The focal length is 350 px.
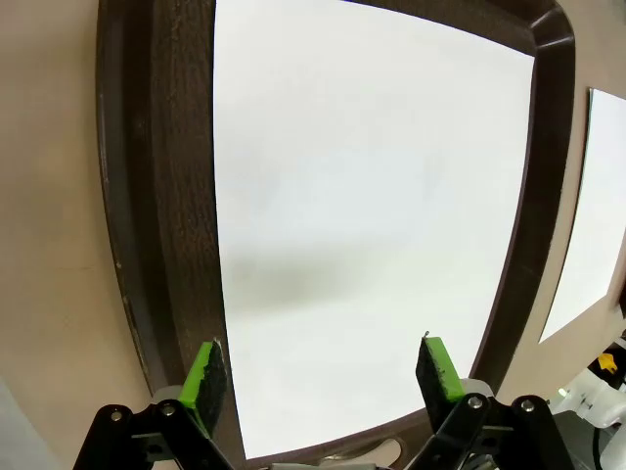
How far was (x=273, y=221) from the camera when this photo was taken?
172 mm

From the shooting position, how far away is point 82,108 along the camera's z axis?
12.4 cm

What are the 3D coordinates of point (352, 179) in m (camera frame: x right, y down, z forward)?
(0.021, -0.030, 0.179)

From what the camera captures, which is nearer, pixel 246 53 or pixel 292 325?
pixel 246 53

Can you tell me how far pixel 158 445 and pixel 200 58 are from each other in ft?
0.477

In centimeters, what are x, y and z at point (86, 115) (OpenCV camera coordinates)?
(-9.8, -5.3, 12.5)

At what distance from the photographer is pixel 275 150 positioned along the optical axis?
159 millimetres

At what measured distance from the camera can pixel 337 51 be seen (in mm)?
152

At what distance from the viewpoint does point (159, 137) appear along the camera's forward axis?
0.139 m

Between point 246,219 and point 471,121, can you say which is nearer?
point 246,219

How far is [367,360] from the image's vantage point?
0.233m

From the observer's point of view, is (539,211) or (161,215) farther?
(539,211)

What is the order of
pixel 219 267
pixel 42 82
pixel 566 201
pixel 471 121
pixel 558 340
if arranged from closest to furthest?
1. pixel 42 82
2. pixel 219 267
3. pixel 471 121
4. pixel 566 201
5. pixel 558 340

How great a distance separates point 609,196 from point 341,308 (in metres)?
0.374

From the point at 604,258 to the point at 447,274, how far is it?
13.39 inches

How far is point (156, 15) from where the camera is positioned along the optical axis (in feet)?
0.387

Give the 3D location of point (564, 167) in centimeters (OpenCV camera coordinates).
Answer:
(19.0, -5.2, 21.3)

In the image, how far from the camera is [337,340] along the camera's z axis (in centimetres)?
21.6

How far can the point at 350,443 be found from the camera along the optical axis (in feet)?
0.878

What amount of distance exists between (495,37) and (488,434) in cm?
21.9

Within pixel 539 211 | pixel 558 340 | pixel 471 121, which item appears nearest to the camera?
pixel 471 121

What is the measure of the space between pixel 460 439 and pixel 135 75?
0.561ft

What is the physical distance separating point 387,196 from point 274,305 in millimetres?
86
